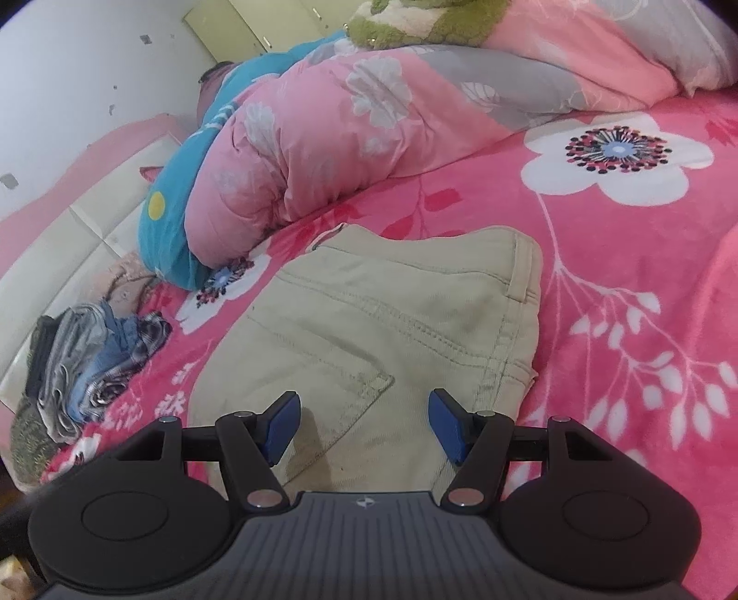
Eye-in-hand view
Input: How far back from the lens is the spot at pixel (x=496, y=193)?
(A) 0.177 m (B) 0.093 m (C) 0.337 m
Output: C
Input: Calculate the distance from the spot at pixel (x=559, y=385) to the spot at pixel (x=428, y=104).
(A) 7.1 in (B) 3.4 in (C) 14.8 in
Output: C
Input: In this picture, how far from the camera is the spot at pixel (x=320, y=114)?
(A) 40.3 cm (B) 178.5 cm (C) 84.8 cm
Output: A
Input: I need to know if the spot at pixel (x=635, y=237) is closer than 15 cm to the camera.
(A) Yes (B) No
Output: B
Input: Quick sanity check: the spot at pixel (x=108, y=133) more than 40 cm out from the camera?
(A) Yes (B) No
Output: A
